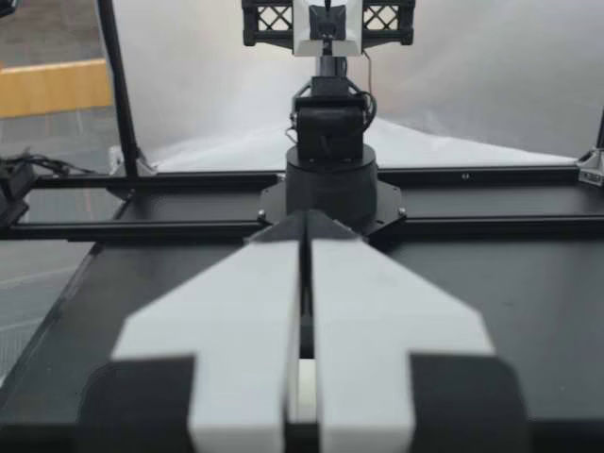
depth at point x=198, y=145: 1138mm
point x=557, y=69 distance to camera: 1064mm
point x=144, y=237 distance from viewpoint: 838mm
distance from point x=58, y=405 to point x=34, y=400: 25mm
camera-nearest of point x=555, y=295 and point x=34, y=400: point x=34, y=400
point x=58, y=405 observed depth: 553mm
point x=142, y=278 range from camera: 747mm
